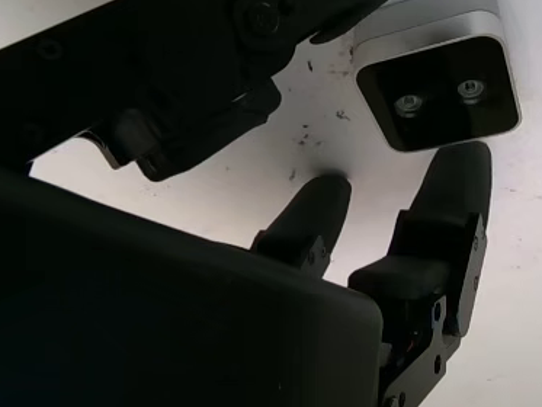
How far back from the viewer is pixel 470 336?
347mm

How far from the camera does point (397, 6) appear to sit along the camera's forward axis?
0.537ft

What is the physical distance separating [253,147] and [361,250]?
8.3 centimetres

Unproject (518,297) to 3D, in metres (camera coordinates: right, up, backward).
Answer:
(0.135, -0.051, -0.303)

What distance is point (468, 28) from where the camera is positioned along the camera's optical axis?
14.7cm

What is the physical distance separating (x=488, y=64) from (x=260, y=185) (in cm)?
11.7

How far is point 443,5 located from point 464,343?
25.9 cm

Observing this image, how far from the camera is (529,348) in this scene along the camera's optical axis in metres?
0.357

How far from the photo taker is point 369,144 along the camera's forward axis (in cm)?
21.6

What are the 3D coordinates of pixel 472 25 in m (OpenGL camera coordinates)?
(0.055, 0.048, -0.147)

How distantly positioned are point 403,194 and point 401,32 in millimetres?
93

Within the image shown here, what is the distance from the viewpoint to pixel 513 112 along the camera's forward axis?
0.550 feet

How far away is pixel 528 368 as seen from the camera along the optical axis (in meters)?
0.386

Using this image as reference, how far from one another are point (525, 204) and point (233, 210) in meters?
0.129

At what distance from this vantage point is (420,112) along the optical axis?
0.174 metres

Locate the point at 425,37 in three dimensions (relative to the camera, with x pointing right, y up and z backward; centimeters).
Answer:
(4.3, 4.7, -15.3)

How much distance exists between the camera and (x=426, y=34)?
0.153 m
